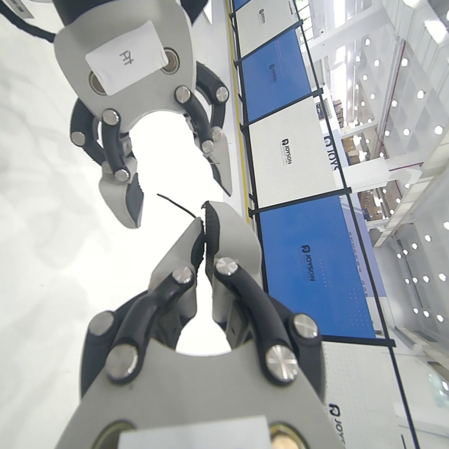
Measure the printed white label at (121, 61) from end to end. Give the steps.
Actual size ≈ 3.8 cm
Opposite edges: (96, 75), (160, 41)
Size in the image = √((160 − 96)² + (75 − 41)²) = 72 px
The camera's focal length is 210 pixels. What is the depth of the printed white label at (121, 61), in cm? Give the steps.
Depth = focal length × actual size ÷ size in the image = 210 × 3.8 ÷ 72 = 11.1 cm
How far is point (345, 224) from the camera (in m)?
2.074
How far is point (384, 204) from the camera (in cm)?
548.1
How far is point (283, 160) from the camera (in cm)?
254.6
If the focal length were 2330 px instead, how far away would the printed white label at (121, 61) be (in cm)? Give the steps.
Depth = focal length × actual size ÷ size in the image = 2330 × 3.8 ÷ 72 = 123.0 cm
